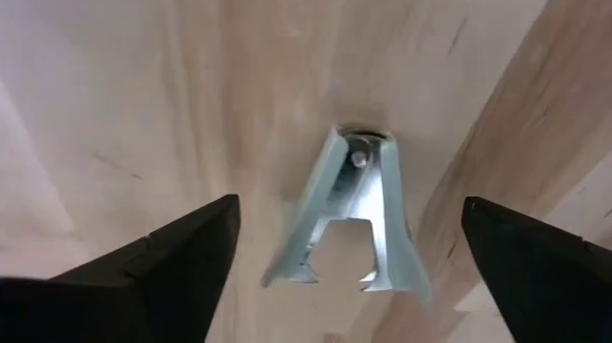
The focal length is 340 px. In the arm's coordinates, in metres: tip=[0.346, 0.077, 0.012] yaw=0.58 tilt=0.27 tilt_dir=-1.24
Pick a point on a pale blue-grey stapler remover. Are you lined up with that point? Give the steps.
Pale blue-grey stapler remover: at (346, 213)
Where the gripper would land: (353, 196)
Error right in the image ≈ -0.003 m
Error up in the image ≈ 0.009 m (as if seen from straight overhead; perspective puts the point's pixel below the landing spot)
Image right, in the arm's axes = (cos(yaw), sin(yaw)) = (cos(0.58), sin(0.58)) = (0.836, 0.548)
Image up, in the arm's axes = (-sin(yaw), cos(yaw)) = (-0.548, 0.836)
Move = error right × image right + error up × image up = -0.003 × (0.836, 0.548) + 0.009 × (-0.548, 0.836) = (-0.007, 0.006) m
New position = tip + move = (0.346, 0.077) + (-0.007, 0.006) = (0.339, 0.083) m
Distance to move = √((-0.007)² + 0.006²) = 0.009 m
Lined up (within 0.02 m)? 0.009 < 0.02, so yes
